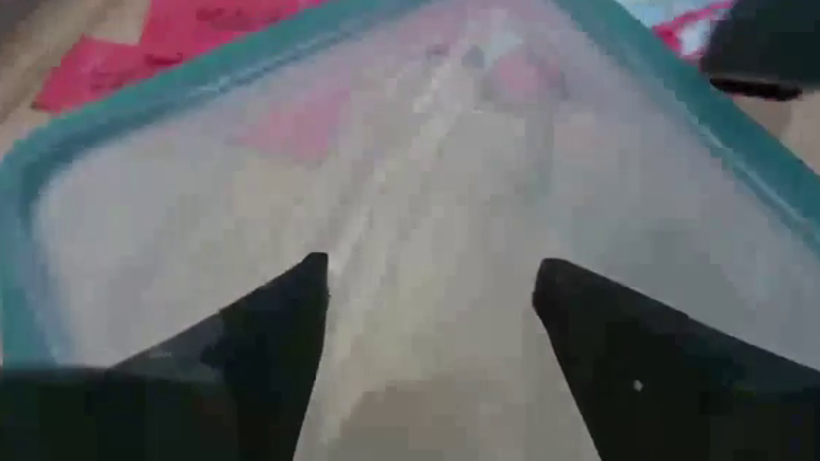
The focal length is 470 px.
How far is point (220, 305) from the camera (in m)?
0.17
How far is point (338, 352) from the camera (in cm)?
16.4
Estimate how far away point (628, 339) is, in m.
0.08
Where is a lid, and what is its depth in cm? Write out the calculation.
Pixel: (458, 129)
Edges: (1, 330), (764, 133)
Size in pixels = sqrt((764 - 1)^2 + (330 - 133)^2) = 788 px
Physical size ≈ 30.6 cm
Distance = focal length * physical size / size in pixels = 470 * 30.6 / 788 = 18.3 cm
